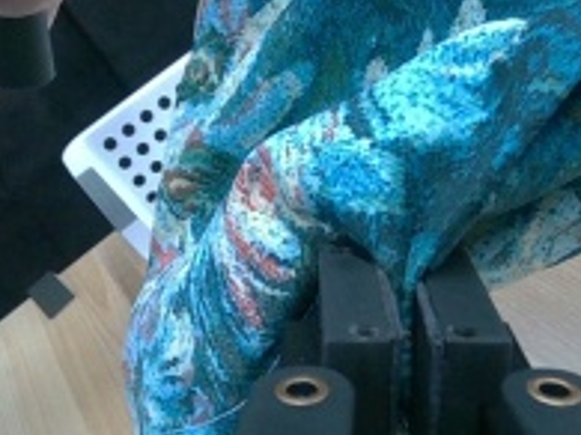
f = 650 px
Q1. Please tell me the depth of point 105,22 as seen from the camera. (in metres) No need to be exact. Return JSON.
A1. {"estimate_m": 1.05}

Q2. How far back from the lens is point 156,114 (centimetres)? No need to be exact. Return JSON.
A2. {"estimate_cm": 41}

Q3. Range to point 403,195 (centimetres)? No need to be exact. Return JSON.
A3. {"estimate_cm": 9}

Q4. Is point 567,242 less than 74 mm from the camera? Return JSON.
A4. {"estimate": false}

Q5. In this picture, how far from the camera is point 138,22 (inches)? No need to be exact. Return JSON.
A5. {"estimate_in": 42}

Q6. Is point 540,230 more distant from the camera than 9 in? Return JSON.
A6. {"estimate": false}

